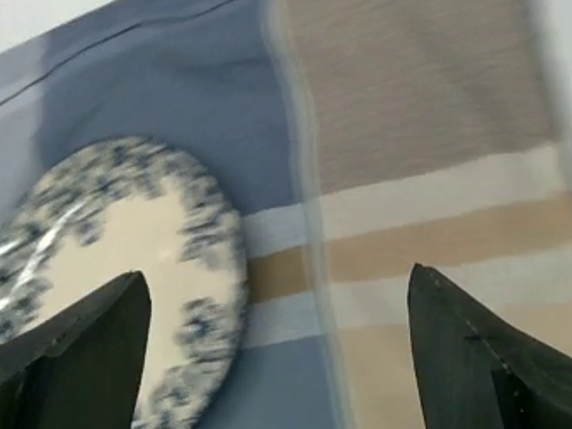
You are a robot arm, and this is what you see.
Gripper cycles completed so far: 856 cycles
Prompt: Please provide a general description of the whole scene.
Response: A round, patterned item lies on the left side of a surface covered in blue, brown, tan and white stripes and blocks. Two dark gripper fingers extend into view from the lower corners. The image is somewhat blurry, and a pale area is visible at the upper left.

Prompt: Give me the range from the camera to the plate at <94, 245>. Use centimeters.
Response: 45.7 centimetres.

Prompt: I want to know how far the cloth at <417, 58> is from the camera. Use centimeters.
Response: 38.0 centimetres.

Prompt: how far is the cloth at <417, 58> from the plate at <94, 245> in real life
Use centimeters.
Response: 24.4 centimetres.

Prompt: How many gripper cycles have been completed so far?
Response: 856 cycles

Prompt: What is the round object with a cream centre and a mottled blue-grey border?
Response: It appears to be a plate with a patterned rim.

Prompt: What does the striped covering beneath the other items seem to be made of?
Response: Woven fabric

